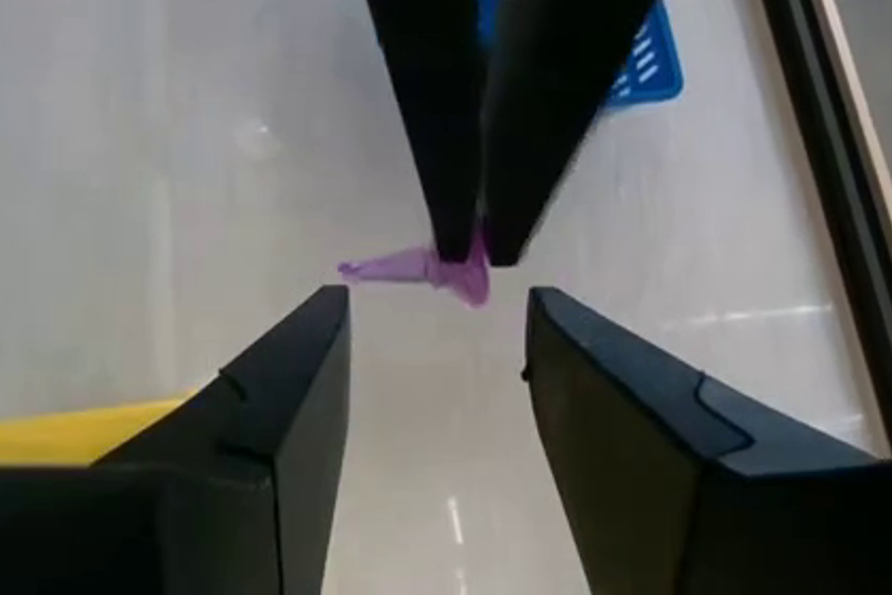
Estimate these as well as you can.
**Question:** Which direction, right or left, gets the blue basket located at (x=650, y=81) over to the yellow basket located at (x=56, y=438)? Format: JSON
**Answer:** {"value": "left"}

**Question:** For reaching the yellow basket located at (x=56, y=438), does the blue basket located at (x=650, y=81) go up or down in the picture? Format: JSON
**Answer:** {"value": "down"}

